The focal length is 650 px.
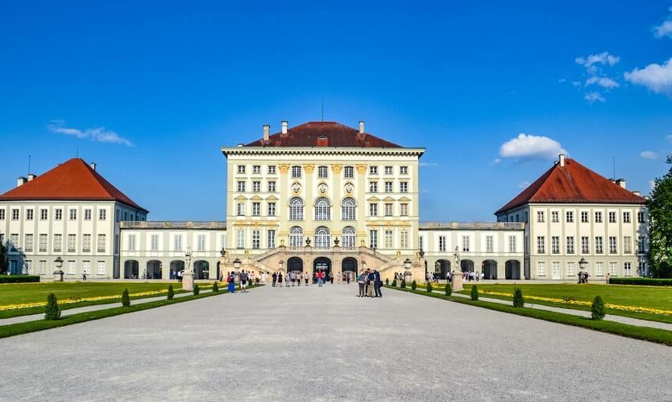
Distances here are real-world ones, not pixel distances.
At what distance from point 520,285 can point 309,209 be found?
2950 centimetres

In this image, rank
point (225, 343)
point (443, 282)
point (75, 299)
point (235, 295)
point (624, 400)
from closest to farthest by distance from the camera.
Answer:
point (624, 400)
point (225, 343)
point (75, 299)
point (235, 295)
point (443, 282)

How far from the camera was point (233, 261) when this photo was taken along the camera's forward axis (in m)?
66.2

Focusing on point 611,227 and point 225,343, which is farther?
point 611,227

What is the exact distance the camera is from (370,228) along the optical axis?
76.7 m

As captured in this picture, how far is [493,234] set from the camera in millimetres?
78034

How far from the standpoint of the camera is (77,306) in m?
25.5

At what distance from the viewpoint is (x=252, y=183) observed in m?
76.8

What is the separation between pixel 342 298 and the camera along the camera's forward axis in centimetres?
3446

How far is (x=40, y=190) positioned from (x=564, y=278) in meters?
61.0

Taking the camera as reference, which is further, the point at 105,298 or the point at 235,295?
the point at 235,295

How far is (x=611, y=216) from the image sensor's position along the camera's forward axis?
76.2 metres

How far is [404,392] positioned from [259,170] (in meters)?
68.8

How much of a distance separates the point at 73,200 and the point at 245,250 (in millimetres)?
20576

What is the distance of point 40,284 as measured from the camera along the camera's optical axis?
51.7 m

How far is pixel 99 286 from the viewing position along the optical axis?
156 ft

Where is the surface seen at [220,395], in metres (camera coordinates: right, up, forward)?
(-1.55, -2.61, 8.73)

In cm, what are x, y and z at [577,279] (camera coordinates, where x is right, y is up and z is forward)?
(2700, -882, 7375)

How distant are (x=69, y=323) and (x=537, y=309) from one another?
16.6 metres

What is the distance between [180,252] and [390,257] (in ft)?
81.7

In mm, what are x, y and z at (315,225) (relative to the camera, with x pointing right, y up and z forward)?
(-2454, -2853, 76199)

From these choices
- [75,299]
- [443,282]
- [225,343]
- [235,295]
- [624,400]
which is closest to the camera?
[624,400]

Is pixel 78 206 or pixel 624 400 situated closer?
pixel 624 400
